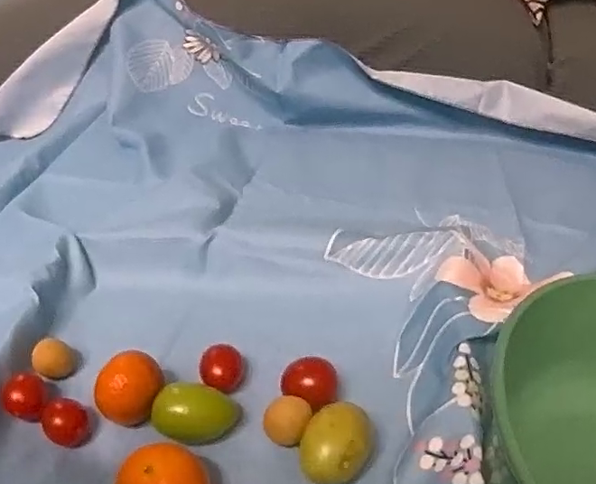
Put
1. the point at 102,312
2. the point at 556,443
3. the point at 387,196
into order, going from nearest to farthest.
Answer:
1. the point at 556,443
2. the point at 102,312
3. the point at 387,196

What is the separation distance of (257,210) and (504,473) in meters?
0.30

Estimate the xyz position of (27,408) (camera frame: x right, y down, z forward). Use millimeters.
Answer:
(-158, 93, 286)

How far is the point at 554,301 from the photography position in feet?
0.89

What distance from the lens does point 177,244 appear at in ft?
1.30

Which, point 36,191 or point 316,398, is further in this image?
point 36,191

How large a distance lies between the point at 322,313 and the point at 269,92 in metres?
0.33

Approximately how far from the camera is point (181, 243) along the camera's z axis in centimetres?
39.6

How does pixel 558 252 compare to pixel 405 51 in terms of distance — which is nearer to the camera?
pixel 558 252

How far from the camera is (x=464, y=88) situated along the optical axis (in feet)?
1.96

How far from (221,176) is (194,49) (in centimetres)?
22.9

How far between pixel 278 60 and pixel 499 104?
0.25 m

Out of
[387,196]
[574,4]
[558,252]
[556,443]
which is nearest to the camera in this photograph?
[556,443]

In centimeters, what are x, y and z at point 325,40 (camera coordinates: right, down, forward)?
(3.4, -22.2, 58.1)

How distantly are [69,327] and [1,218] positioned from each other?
162mm

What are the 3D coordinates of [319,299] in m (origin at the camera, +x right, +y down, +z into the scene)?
(0.014, 0.039, 0.377)

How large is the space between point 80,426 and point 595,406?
30.3 cm

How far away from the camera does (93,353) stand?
0.34m

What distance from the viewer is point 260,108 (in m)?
0.64

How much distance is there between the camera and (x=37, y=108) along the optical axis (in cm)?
66.1

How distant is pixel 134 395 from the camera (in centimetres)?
27.9

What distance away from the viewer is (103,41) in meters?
0.63

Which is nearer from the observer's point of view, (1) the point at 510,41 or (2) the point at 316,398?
(2) the point at 316,398
